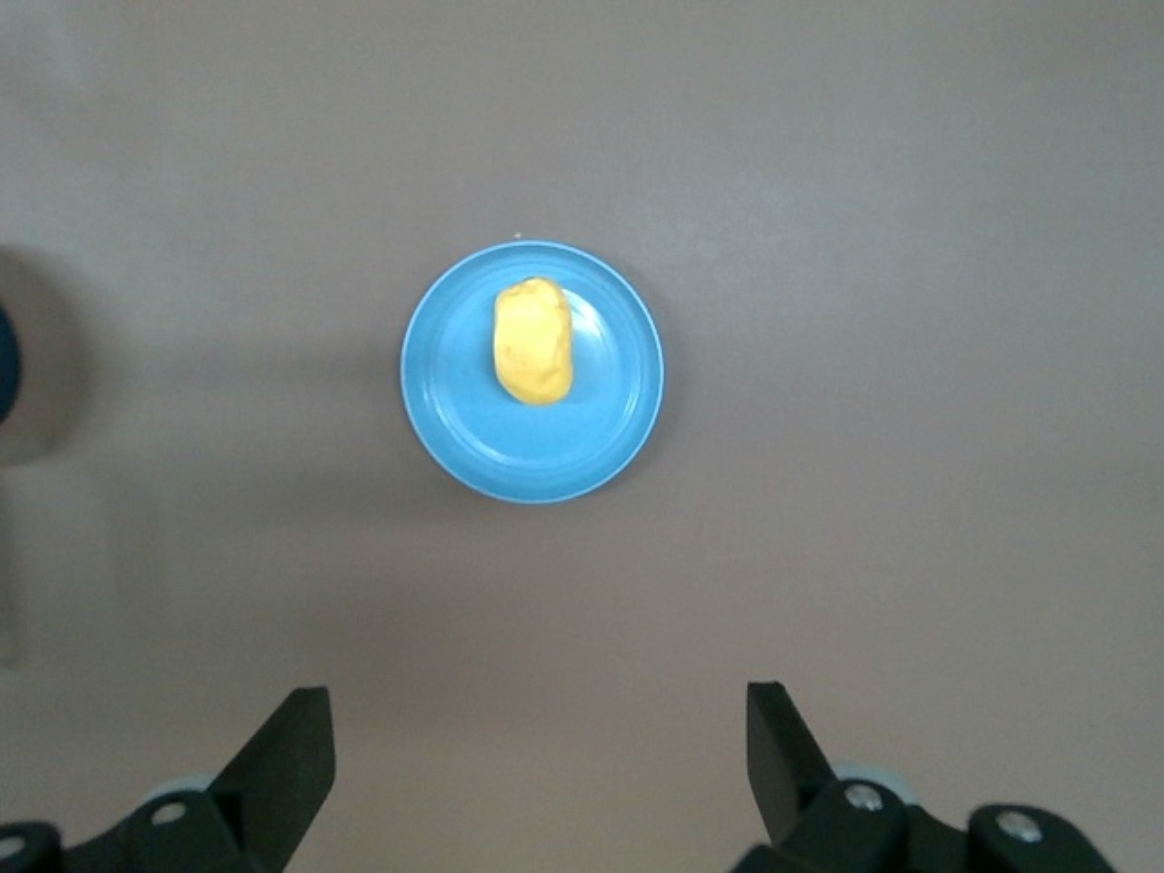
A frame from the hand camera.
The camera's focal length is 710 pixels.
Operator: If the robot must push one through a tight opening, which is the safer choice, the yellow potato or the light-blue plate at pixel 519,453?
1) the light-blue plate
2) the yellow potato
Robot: 2
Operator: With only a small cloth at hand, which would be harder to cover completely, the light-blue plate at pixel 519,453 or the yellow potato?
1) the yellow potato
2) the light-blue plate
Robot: 2
